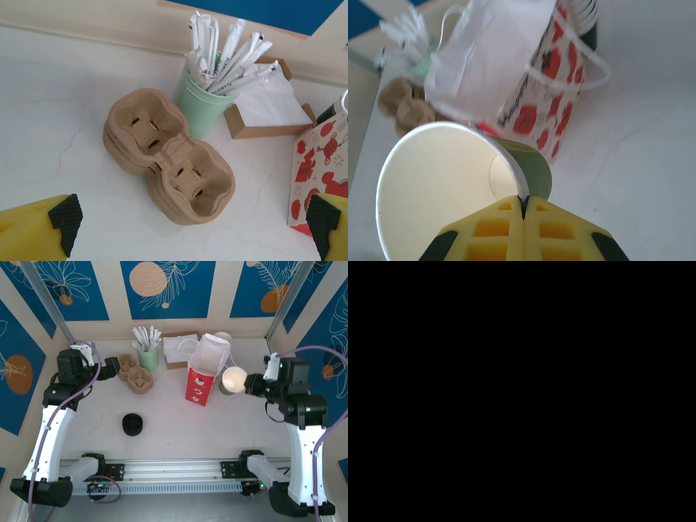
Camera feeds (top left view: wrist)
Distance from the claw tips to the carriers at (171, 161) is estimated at 233 millimetres.
